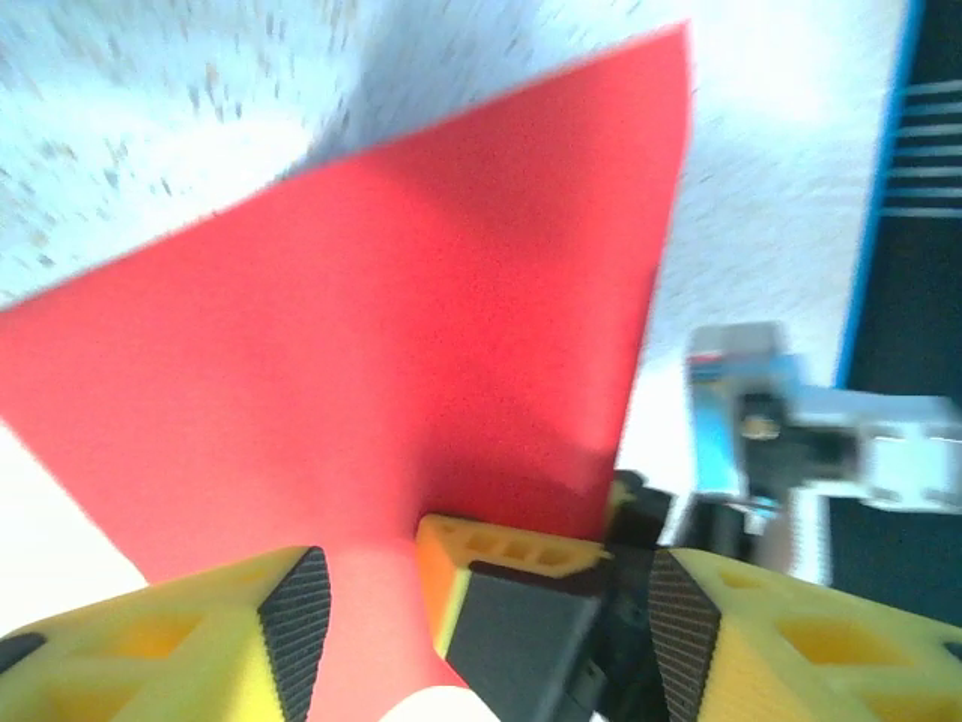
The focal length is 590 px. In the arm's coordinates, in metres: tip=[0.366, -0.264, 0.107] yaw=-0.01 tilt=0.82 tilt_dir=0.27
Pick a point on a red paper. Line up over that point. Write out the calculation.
Red paper: pixel (399, 337)
Going straight down, the gripper lands at: (236, 419)
Gap right in the picture ≈ 0.046 m
Gap up in the picture ≈ 0.017 m
Picture right, in the arm's axes = (cos(yaw), sin(yaw)) = (cos(-0.01), sin(-0.01)) = (1.000, -0.010)
Picture up, in the arm's axes = (-sin(yaw), cos(yaw)) = (0.010, 1.000)
Move = gap right × picture right + gap up × picture up = 0.046 × (1.000, -0.010) + 0.017 × (0.010, 1.000) = (0.046, 0.017) m
Goal = tip + move = (0.366, -0.264) + (0.046, 0.017) = (0.412, -0.247) m
Distance to move = √(0.046² + 0.017²) = 0.049 m
Lined up to begin with (within 0.02 m)? 0.049 ≥ 0.02, so no
